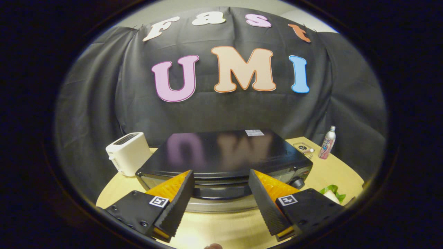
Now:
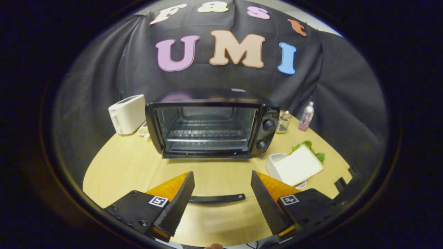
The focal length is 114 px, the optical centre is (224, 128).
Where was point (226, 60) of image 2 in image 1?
[233, 85]
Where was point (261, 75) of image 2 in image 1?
[274, 99]
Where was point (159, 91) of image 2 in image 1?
[161, 126]
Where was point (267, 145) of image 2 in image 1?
hidden
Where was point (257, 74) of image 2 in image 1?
[270, 99]
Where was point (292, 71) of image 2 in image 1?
[307, 89]
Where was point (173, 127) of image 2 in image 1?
hidden
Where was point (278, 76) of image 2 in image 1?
[292, 97]
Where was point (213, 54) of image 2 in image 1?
[218, 79]
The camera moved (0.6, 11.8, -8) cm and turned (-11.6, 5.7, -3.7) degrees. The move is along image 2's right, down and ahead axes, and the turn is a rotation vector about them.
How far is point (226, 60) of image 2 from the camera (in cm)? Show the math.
Same point in image 1: (233, 85)
Lens distortion: too large to triangulate
Depth ≈ 60.0 cm
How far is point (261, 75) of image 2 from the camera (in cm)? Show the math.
Same point in image 1: (274, 99)
Lens distortion: too large to triangulate
Depth ≈ 68.5 cm
